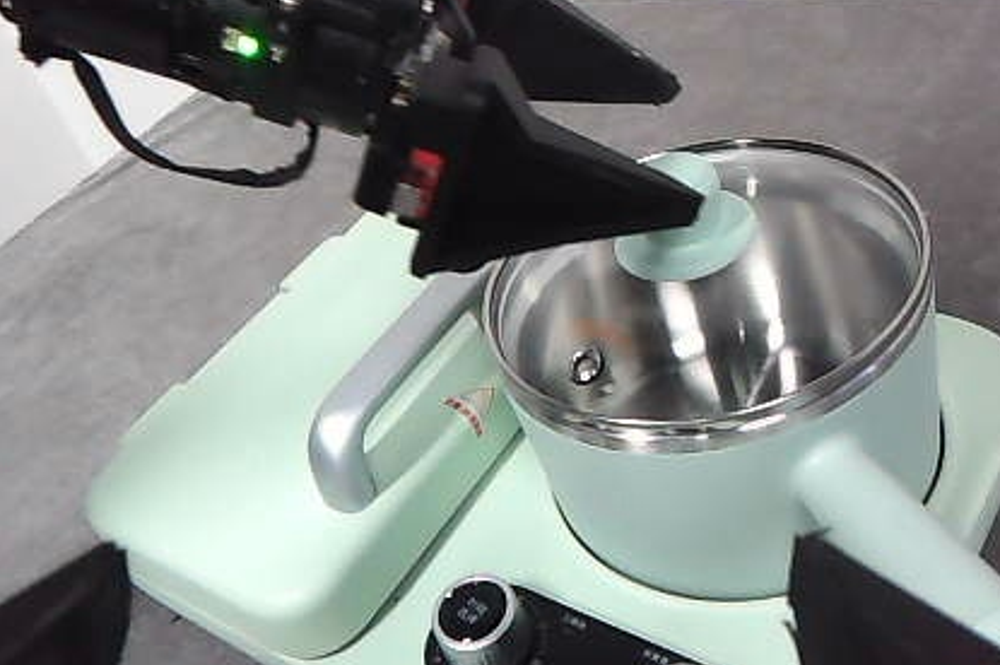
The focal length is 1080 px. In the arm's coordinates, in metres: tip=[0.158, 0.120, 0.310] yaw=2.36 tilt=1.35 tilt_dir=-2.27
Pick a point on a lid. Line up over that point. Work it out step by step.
Lid: at (644, 379)
Going straight down, the gripper lands: below the image
Offset right in the image ≈ 0.014 m
Offset up in the image ≈ 0.207 m
Image right, in the arm's axes = (cos(yaw), sin(yaw)) = (cos(2.36), sin(2.36)) = (-0.710, 0.704)
Image up, in the arm's axes = (-sin(yaw), cos(yaw)) = (-0.704, -0.710)
Move = offset right × image right + offset up × image up = 0.014 × (-0.710, 0.704) + 0.207 × (-0.704, -0.710) = (-0.156, -0.137) m
Goal = tip + move = (0.158, 0.120) + (-0.156, -0.137) = (0.002, -0.017) m
Distance to move = √((-0.156)² + (-0.137)²) = 0.208 m
Lined up already (within 0.02 m)? 0.208 ≥ 0.02, so no
